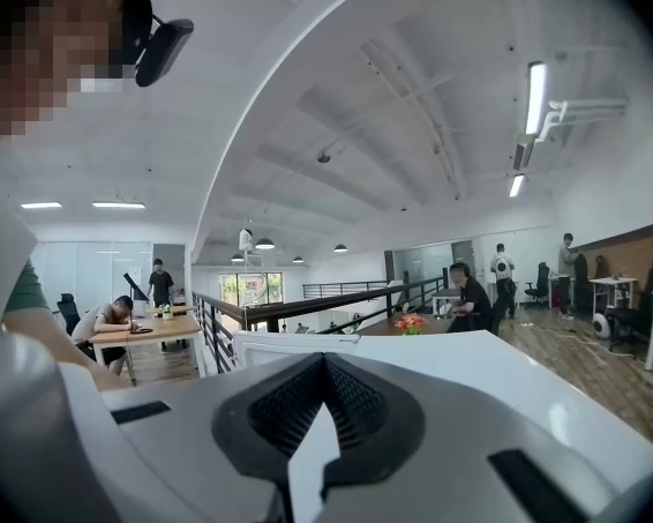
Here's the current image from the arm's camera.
[request] depth of point (x=340, y=157)
Give it in metres. A rough figure will do. Leave out the unit.
[reply] 3.5
[request] I wonder if point (x=412, y=158) is further away from the camera than point (x=481, y=216).
[reply] nope
[request] Compute the depth of point (x=451, y=131) in camera coordinates. Give it in metres. A rough figure will do. Leave out the unit.
[reply] 2.3
[request] Order point (x=464, y=219) and point (x=186, y=163) by distance to the camera: which is closest?
[reply] point (x=186, y=163)
[request] From point (x=464, y=219), how far is point (x=186, y=163)? Give it in metres. A rough figure will do. Leave out the unit.
[reply] 7.6
[request] is the camera less than 0.3 m away from point (x=253, y=340)
[reply] nope
[request] Judging from the image, how far is point (x=340, y=157) from point (x=253, y=340)? Give it in metres. A rough figure will do. Leave out the unit.
[reply] 4.0
